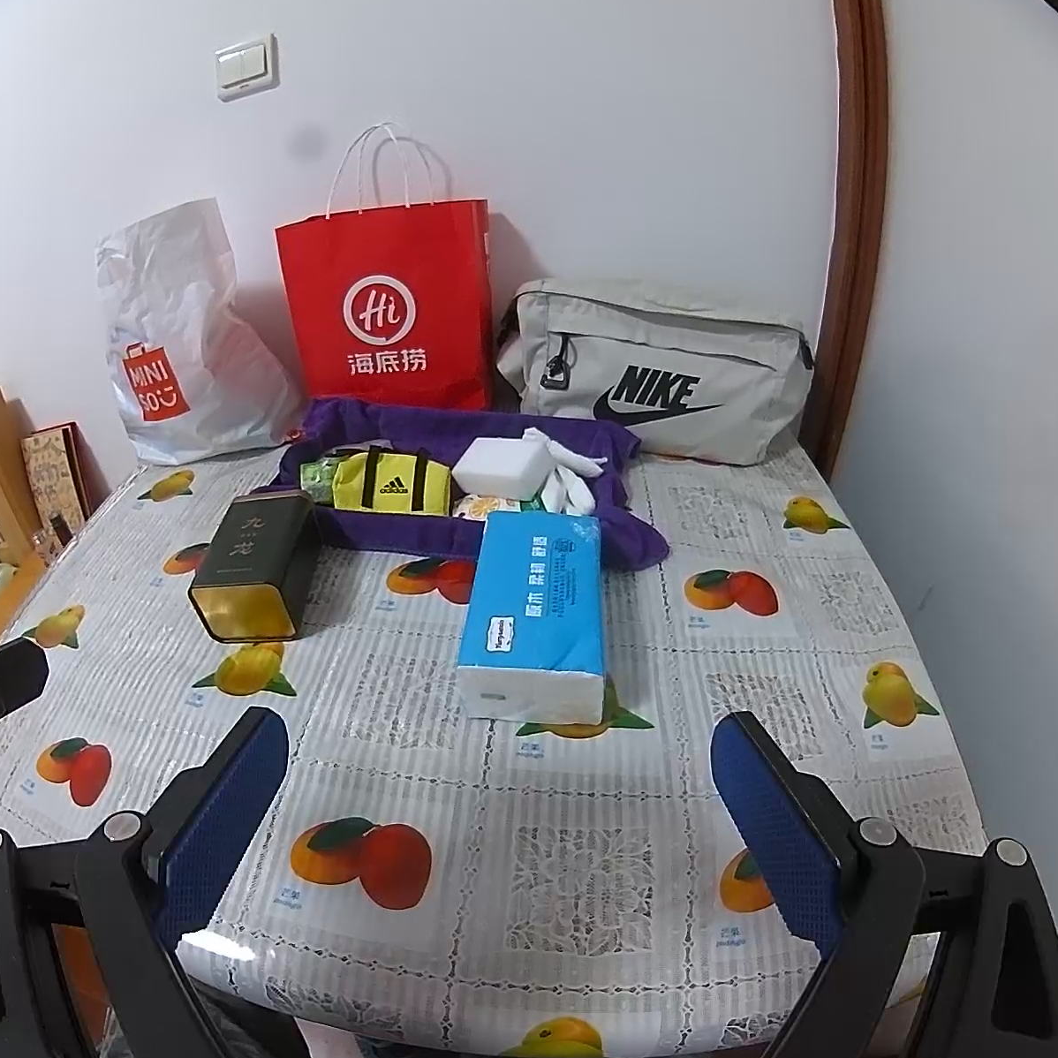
If each half of the frame held a separate inventory, which half's inventory, right or left, would contain the grey Nike bag at (707,378)?
right
Horizontally speaking, is the blue tissue pack at (531,641) between the yellow pouch at (368,482) and the right edge of the image?
yes
If a grasp were aimed at the exact centre of this view, on which side of the gripper would the grey Nike bag at (707,378) be, right or left?
right
